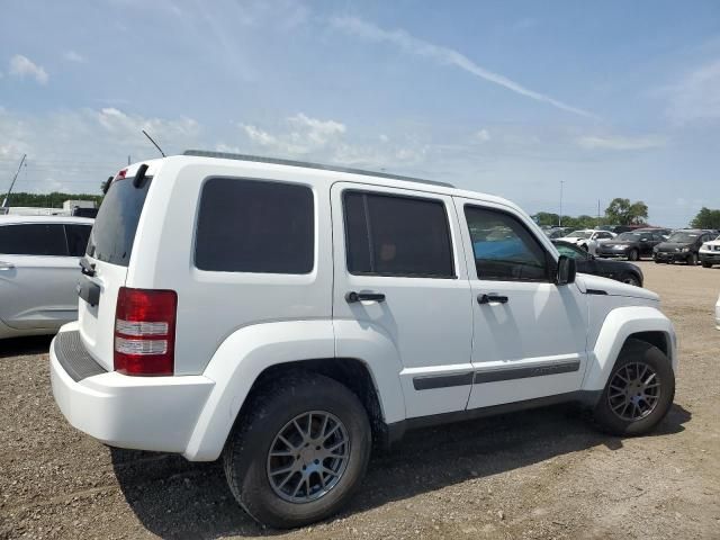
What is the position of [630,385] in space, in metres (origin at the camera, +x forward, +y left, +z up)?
(4.57, -2.14, -0.91)

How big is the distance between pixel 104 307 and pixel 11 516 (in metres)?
1.27

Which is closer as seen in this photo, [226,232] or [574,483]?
[226,232]

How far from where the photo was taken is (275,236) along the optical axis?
121 inches

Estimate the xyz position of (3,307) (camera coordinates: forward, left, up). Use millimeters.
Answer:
(6398, 3950, -418)

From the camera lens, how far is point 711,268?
25297 millimetres

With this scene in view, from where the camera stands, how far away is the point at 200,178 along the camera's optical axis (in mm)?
2916

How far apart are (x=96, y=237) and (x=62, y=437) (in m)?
1.60

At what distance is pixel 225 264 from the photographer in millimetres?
2904

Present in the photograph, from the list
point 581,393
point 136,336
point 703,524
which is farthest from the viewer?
point 581,393

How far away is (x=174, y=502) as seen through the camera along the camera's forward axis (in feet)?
11.0

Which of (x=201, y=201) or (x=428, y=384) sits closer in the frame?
(x=201, y=201)

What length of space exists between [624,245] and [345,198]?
94.0ft

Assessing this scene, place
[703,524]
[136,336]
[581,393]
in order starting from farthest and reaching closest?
[581,393]
[703,524]
[136,336]

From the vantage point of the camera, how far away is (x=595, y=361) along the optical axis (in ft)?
14.1

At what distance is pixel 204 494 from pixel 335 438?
0.93 metres

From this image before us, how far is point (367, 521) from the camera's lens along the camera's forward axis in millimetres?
3213

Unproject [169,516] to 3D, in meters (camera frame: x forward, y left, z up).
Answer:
(3.20, 1.06, -1.37)

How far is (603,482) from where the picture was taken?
382cm

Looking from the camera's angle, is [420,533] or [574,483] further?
[574,483]

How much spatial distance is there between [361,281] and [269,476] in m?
1.14

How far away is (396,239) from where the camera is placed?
3.49 meters

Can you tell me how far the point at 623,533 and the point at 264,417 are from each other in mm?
2079
